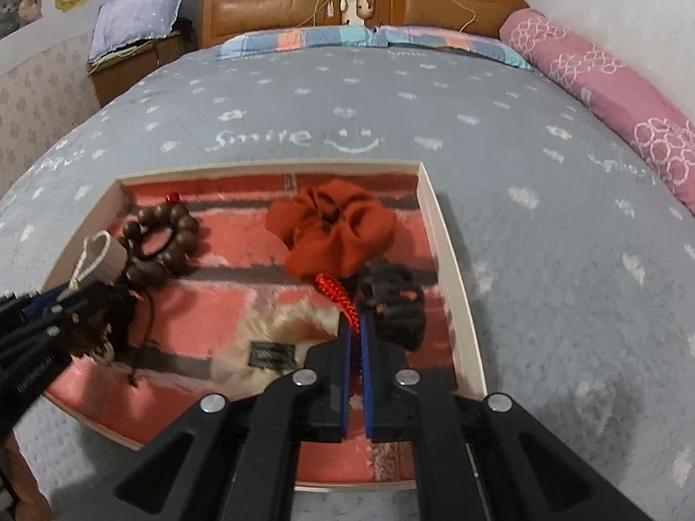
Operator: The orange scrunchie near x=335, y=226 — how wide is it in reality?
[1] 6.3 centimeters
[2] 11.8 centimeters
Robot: 1
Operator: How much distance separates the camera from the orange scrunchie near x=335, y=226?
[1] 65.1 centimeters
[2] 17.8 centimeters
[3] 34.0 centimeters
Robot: 2
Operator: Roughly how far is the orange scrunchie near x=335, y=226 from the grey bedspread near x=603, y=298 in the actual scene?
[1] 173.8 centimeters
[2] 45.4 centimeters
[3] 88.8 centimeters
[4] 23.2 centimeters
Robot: 4
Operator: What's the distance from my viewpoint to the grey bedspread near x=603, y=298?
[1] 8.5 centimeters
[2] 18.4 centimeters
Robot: 2
